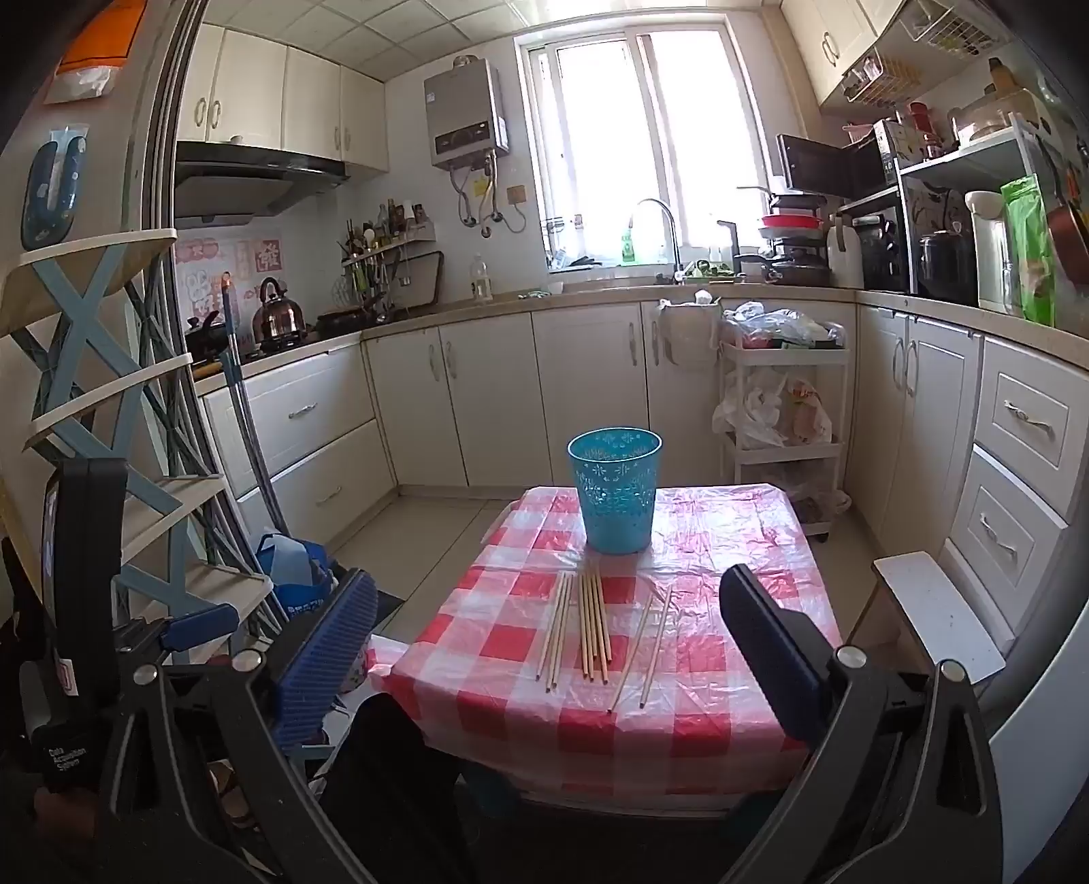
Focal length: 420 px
- Determine whether the basket at (610,504) is narrower than 4.5 centimetres. True or false?
- false
- What is the length of the basket at (610,504) at its widest or tallest, whichever is longer?
- 19.3 centimetres
- Looking at this photo, is the basket at (610,504) or the chopstick at (648,683) farther from where the picture was taken?
- the basket
- Taking depth into account, what's the distance between the basket at (610,504) and the chopstick at (648,683)?
- 25.5 centimetres
